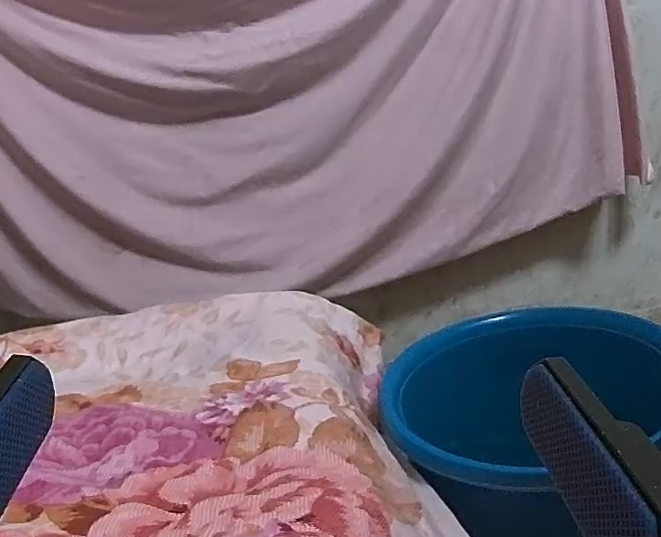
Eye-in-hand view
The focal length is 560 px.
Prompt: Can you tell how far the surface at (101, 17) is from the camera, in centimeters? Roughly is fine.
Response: The surface at (101, 17) sits about 114 cm away.

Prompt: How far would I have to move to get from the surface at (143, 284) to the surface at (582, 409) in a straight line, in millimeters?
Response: Around 1248 mm.

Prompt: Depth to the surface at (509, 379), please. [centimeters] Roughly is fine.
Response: Depth: 54 cm.

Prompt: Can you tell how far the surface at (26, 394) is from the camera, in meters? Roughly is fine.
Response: Its depth is about 0.09 m.

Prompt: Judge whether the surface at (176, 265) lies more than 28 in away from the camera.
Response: yes

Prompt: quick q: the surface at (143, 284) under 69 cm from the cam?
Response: no

